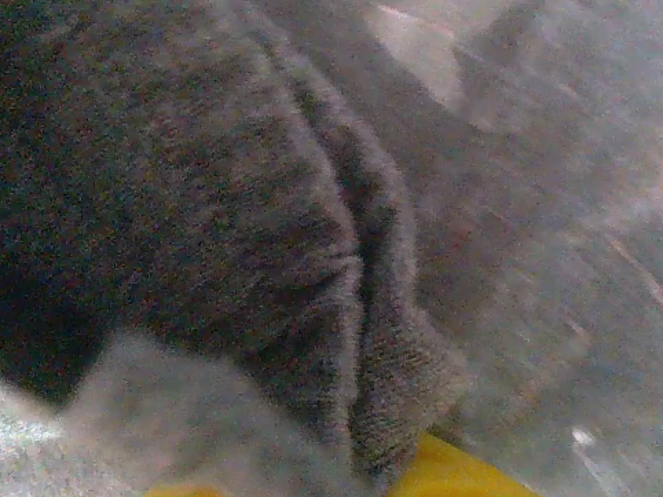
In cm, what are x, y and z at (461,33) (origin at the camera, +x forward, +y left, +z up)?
(7.5, -1.8, 3.0)

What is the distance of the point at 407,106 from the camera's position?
0.263 feet

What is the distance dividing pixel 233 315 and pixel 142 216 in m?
0.023

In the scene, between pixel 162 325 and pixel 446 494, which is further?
pixel 162 325

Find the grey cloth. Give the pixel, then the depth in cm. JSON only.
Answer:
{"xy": [244, 234], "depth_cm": 8.7}

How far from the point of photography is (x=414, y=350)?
0.266ft

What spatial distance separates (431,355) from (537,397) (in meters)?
0.020

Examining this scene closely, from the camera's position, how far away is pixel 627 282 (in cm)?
7.6

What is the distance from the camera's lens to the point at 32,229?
0.101m

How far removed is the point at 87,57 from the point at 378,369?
6.9 cm

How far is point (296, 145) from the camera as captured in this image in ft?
0.272

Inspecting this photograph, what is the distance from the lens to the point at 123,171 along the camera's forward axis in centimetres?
9.2

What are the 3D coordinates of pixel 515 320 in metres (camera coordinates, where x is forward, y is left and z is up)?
(0.083, -0.029, -0.011)

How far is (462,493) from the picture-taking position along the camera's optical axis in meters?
0.069

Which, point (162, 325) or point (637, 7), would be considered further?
point (162, 325)

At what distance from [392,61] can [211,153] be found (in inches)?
1.25

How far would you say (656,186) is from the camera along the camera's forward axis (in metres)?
0.071
